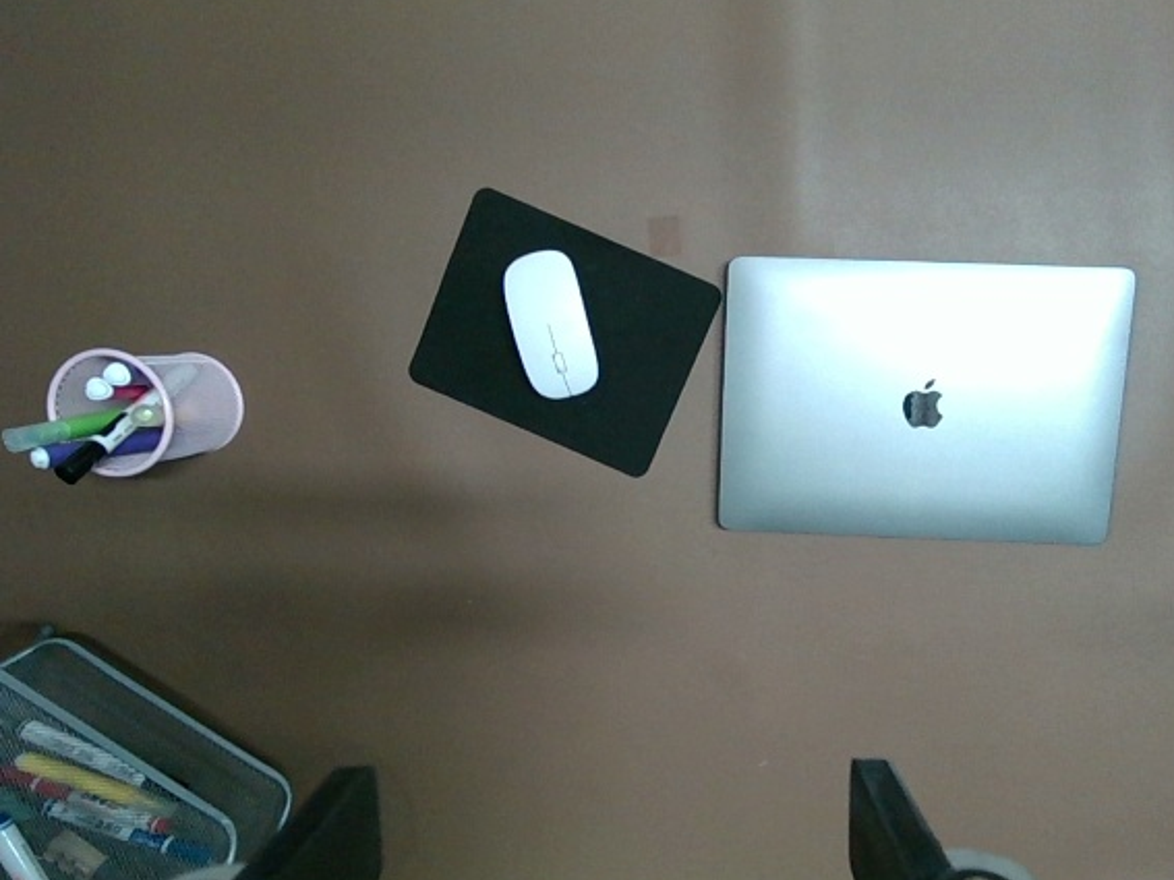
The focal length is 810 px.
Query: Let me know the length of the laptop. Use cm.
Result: 30.1 cm.
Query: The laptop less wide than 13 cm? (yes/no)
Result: No.
